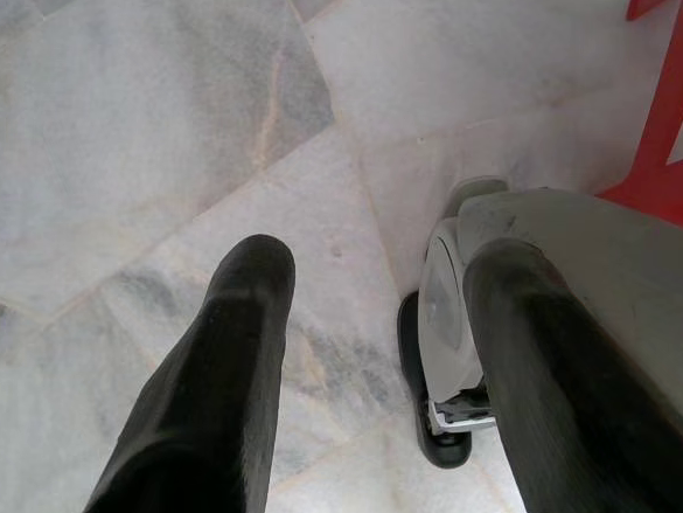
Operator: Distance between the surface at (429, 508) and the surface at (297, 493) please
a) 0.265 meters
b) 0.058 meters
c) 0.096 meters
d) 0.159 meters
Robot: d
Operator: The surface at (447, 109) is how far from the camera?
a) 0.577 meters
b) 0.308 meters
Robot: a
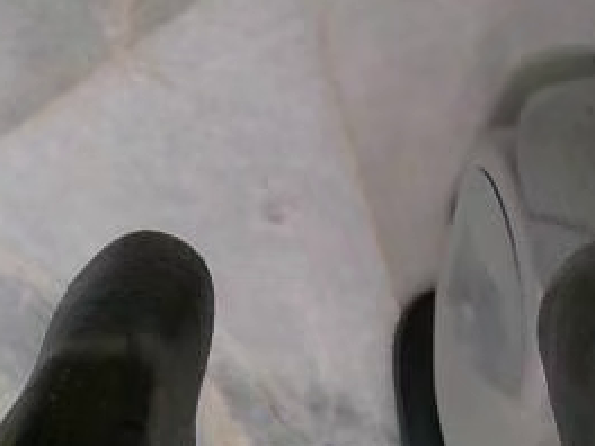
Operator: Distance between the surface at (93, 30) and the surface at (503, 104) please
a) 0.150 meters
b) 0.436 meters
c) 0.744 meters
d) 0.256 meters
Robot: d
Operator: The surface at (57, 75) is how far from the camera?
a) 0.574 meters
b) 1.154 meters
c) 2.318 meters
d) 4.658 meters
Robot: a
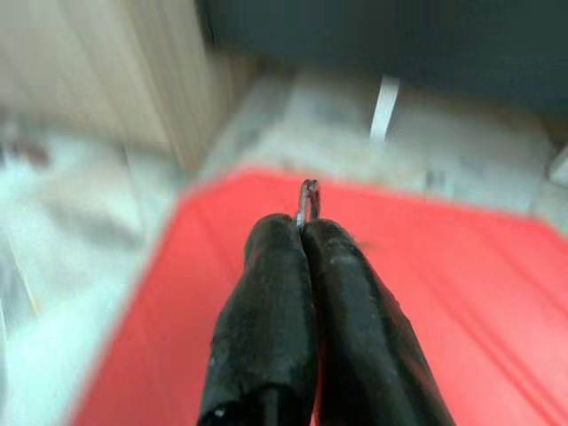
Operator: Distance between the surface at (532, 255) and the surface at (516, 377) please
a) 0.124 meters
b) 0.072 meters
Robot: b
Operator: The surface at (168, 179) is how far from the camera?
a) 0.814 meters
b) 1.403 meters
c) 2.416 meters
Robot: a
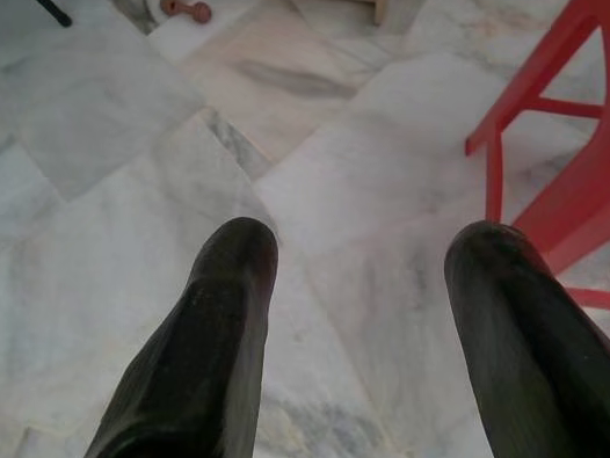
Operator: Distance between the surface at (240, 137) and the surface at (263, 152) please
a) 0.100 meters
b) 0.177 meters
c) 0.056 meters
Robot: c
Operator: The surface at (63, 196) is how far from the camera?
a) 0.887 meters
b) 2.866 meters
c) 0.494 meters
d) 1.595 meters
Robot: a
